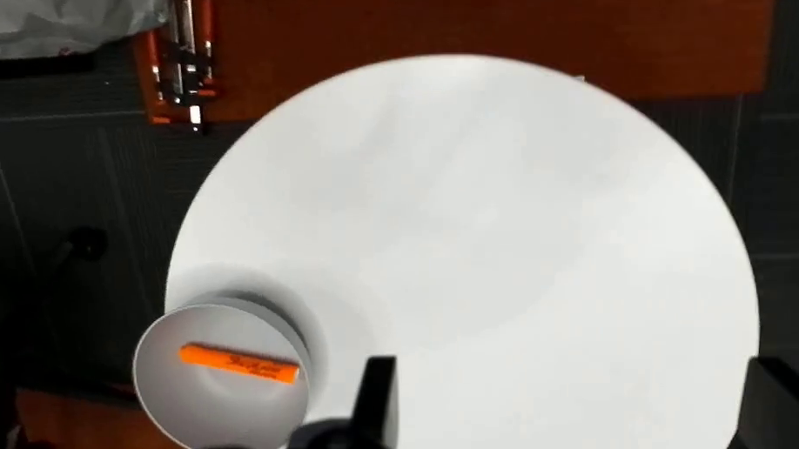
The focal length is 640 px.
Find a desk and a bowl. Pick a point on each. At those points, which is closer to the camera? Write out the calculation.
Desk: pixel (494, 211), depth ≈ 59.8 cm
Bowl: pixel (217, 415), depth ≈ 67.8 cm
Compare the depths: 59.8 < 67.8
Answer: desk
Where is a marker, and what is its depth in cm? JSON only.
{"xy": [238, 362], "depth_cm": 65.9}
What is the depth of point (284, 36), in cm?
132.0
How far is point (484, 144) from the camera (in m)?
0.573
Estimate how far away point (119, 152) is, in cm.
142.2
